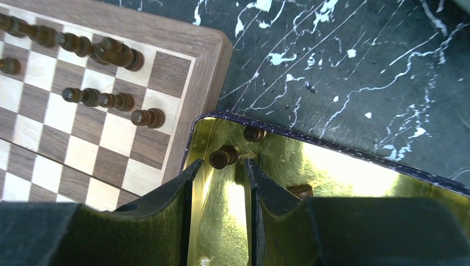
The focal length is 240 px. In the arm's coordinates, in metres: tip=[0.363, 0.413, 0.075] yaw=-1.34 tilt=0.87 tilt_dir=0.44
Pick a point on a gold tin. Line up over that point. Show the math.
Gold tin: at (332, 172)
Where the gripper would land: (233, 158)
Offset right in the picture ~ 0.073 m
Offset up in the picture ~ -0.013 m
Picture right, in the arm's axes = (cos(yaw), sin(yaw)) = (cos(-1.34), sin(-1.34)) = (0.229, -0.973)
Picture up, in the arm's axes = (-sin(yaw), cos(yaw)) = (0.973, 0.229)
Move = offset right * picture right + offset up * picture up = 0.073 * (0.229, -0.973) + (-0.013) * (0.973, 0.229) = (0.004, -0.074) m
Target = tip + move = (0.363, 0.413) + (0.004, -0.074) = (0.367, 0.339) m
Distance to move = sqrt(0.004**2 + (-0.074)**2) = 0.074 m
Lined up already (within 0.02 m)? 0.074 >= 0.02, so no
